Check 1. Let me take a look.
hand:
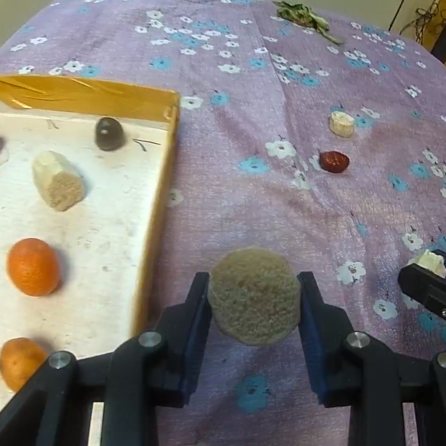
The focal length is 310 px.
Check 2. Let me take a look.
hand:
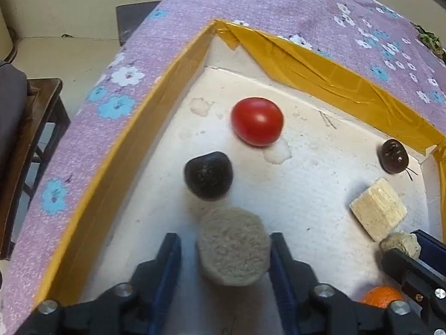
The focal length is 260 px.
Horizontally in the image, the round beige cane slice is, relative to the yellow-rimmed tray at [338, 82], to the left.
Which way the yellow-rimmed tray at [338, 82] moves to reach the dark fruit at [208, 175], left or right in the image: left.
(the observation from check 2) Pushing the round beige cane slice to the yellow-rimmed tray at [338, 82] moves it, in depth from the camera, farther
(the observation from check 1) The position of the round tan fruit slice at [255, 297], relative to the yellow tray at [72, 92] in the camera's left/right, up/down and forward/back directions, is 15.6 cm to the right, 12.6 cm down and 12.4 cm back.
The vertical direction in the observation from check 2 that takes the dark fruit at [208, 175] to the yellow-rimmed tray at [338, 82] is up.
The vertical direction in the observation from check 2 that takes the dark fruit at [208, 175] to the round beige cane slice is down.
